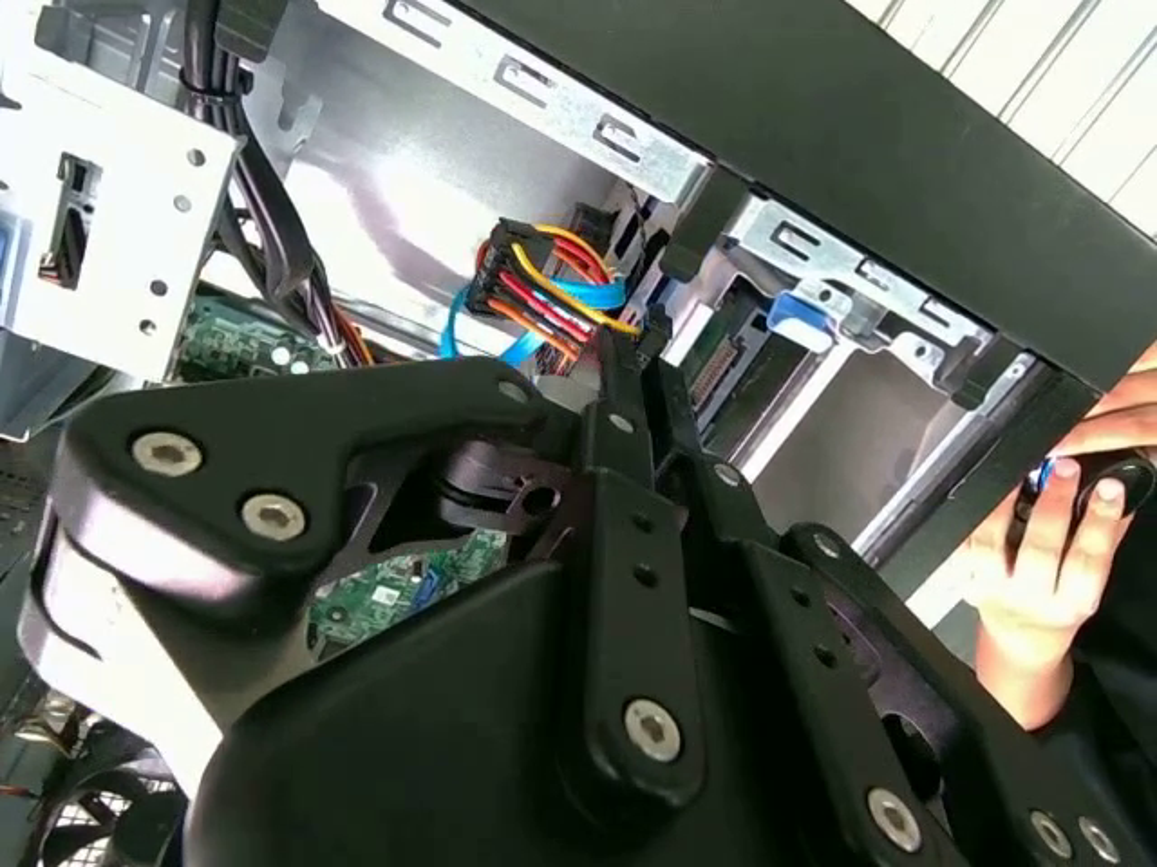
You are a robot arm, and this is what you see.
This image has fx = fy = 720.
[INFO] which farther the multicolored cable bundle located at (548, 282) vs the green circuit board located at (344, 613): the green circuit board
